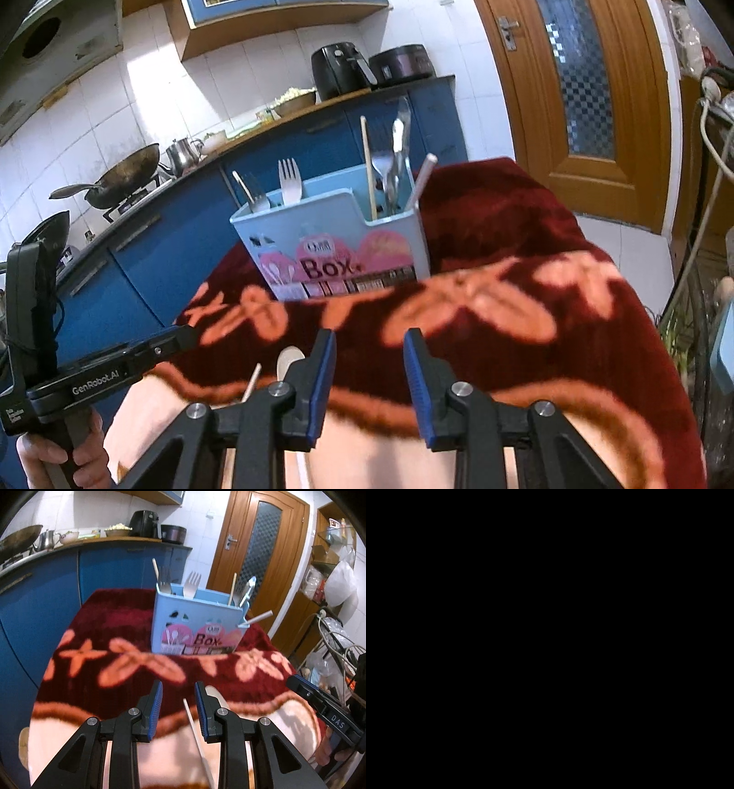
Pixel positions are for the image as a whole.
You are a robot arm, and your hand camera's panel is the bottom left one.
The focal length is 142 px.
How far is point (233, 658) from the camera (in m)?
0.282
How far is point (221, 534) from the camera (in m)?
1.035
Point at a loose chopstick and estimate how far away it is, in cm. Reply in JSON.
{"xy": [194, 731], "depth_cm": 15.8}
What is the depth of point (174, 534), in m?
1.014
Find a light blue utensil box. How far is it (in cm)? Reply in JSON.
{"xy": [196, 626], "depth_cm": 22.7}
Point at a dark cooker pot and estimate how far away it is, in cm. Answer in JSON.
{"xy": [173, 533], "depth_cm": 100.5}
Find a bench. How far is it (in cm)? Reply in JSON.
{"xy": [119, 619], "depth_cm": 31.1}
